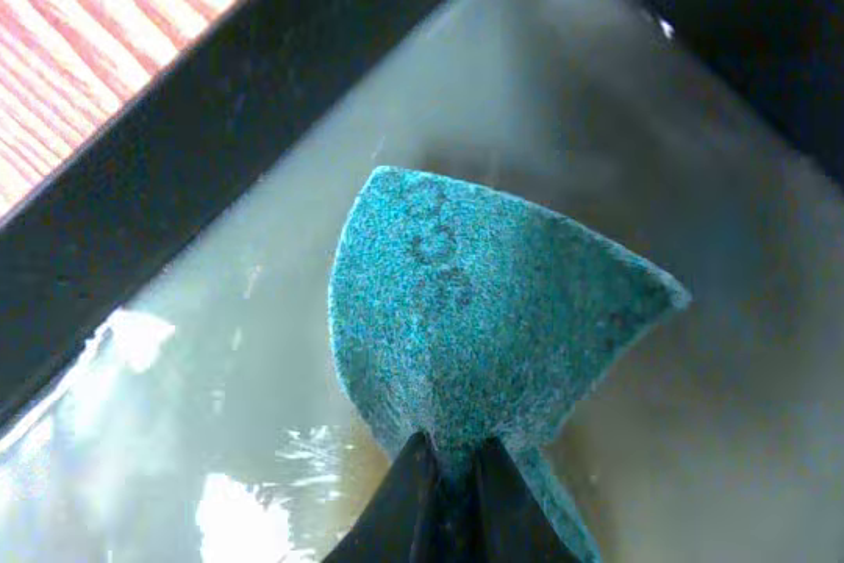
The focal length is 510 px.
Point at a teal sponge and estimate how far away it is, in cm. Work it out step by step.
Location: (482, 313)
Endpoints: (443, 475), (536, 205)
Size in the image = sqrt((536 - 443)^2 + (475 - 205)^2) = 286 px
True size ≈ 5.4 cm
Distance = focal length * true size / size in the image = 510 * 5.4 / 286 = 9.6 cm
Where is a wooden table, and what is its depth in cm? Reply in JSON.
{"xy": [44, 94], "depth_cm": 12.0}
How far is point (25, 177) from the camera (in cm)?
11.8
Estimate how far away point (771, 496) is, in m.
0.121
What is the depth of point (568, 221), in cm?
10.2
